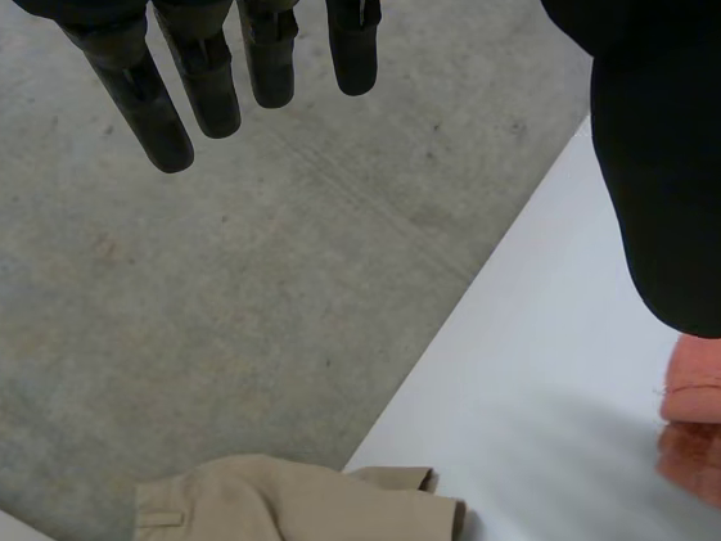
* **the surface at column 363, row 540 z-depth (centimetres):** 34
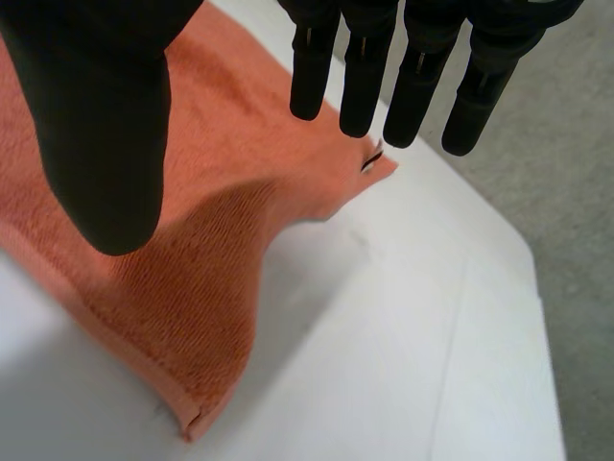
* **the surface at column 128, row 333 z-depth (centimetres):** 16
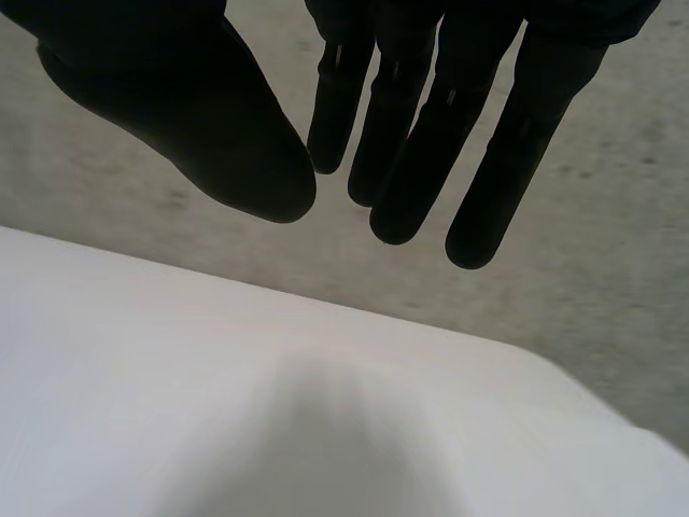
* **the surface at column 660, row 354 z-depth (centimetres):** 51
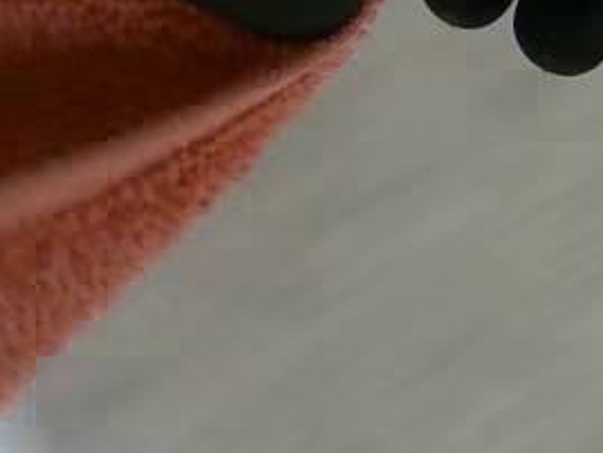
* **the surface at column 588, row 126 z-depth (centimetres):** 52
